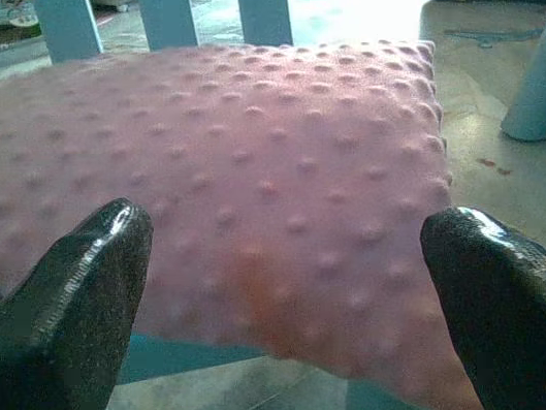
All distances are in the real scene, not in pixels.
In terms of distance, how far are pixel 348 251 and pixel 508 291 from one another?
10.2 centimetres

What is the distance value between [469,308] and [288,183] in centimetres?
12.1

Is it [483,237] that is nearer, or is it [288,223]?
[483,237]

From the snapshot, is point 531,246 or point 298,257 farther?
point 298,257

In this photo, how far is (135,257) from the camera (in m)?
0.090

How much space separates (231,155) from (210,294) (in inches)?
2.80

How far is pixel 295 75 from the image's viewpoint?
0.286 m

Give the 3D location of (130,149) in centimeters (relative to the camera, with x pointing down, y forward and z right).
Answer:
(-3.0, 22.4, -7.7)

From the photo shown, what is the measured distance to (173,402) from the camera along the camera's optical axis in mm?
498

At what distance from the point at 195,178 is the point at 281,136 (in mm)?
51

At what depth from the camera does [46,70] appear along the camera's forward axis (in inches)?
13.88

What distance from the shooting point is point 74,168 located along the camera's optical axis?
21.8cm

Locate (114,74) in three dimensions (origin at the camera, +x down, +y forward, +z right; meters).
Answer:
(-0.101, 0.322, -0.124)

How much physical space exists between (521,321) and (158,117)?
223 mm

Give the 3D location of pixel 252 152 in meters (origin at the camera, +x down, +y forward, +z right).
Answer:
(-0.026, 0.211, -0.010)

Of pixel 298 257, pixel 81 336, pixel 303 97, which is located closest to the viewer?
pixel 81 336

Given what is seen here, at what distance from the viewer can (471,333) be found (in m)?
0.084

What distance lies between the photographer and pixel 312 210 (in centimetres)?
18.6

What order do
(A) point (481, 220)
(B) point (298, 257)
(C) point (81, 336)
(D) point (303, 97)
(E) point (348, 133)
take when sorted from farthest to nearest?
(D) point (303, 97)
(E) point (348, 133)
(B) point (298, 257)
(A) point (481, 220)
(C) point (81, 336)

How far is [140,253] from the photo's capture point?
3.70 inches

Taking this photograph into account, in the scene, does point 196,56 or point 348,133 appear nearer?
point 348,133

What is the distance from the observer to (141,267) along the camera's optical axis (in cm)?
9.4

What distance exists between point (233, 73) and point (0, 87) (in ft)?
0.638
